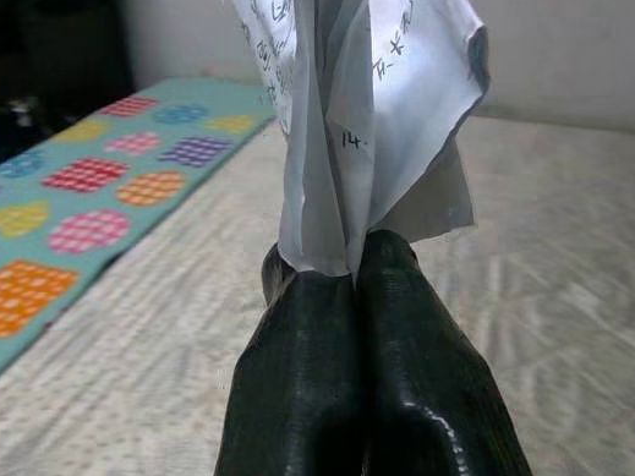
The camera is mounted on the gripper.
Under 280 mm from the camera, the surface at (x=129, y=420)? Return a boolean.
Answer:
False
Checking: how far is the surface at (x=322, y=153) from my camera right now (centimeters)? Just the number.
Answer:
8
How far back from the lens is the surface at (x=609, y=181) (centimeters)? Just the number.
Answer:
94
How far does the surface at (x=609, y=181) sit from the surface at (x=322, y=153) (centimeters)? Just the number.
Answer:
102
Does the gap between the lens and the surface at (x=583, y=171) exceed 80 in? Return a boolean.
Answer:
False
